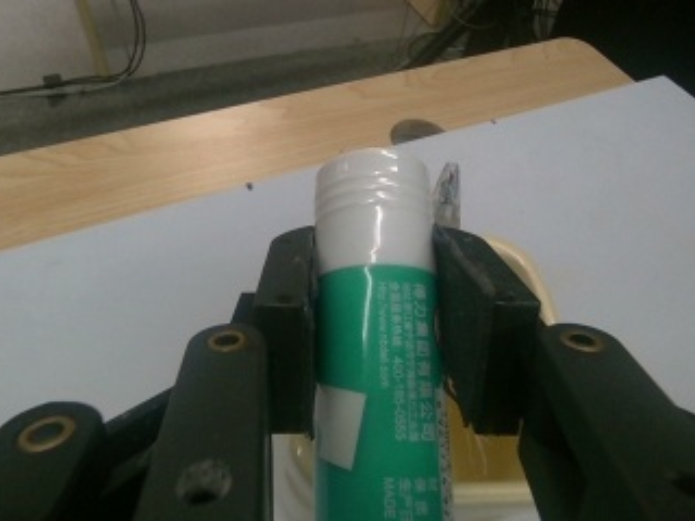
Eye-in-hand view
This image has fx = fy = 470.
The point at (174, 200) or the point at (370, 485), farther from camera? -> The point at (174, 200), by depth.
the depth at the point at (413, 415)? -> I'd say 8.6 cm.
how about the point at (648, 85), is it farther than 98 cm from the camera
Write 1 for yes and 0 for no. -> 0
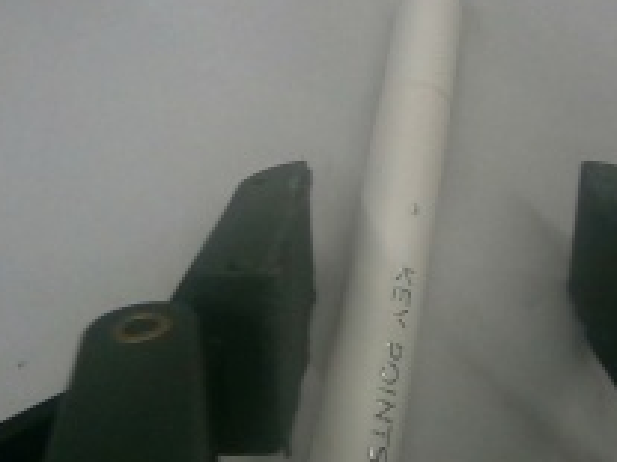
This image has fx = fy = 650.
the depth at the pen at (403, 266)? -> I'd say 9.4 cm.
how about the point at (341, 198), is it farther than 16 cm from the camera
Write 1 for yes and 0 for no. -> 0
